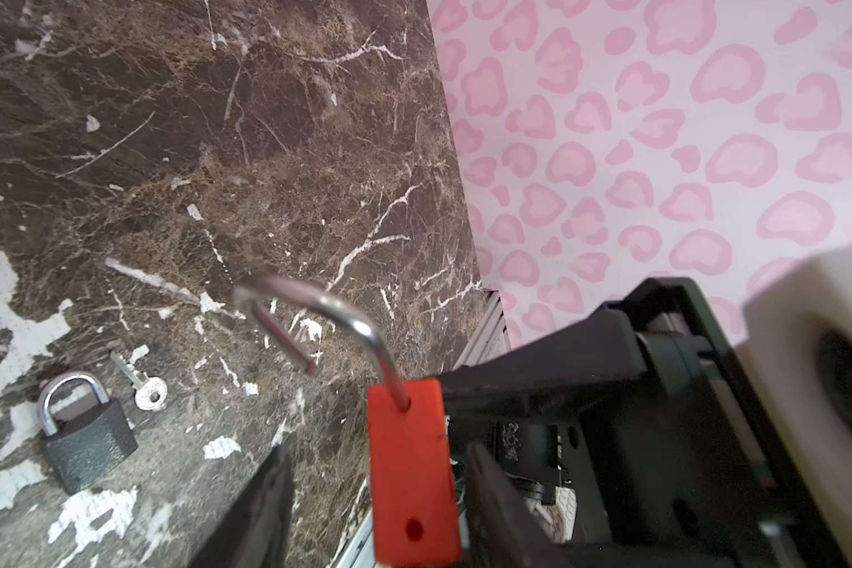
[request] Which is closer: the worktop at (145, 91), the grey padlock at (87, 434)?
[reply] Pretty sure it's the grey padlock.
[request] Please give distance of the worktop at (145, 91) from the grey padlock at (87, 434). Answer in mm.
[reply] It comes to 179 millimetres.
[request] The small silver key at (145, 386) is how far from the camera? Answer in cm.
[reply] About 21.2 centimetres from the camera.
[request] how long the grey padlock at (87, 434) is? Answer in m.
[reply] Somewhere around 0.051 metres.
